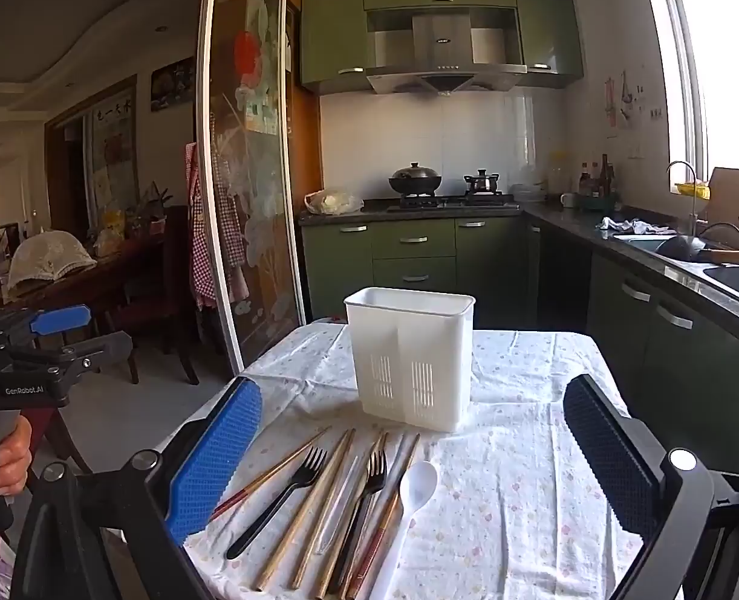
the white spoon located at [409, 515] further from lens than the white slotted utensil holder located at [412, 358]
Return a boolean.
false

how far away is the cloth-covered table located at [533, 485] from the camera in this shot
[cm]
32 centimetres

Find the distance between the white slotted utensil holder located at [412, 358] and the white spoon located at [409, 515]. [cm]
17 centimetres

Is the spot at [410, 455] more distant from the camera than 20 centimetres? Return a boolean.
true

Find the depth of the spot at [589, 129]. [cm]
183 centimetres

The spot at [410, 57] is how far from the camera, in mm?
2138 millimetres

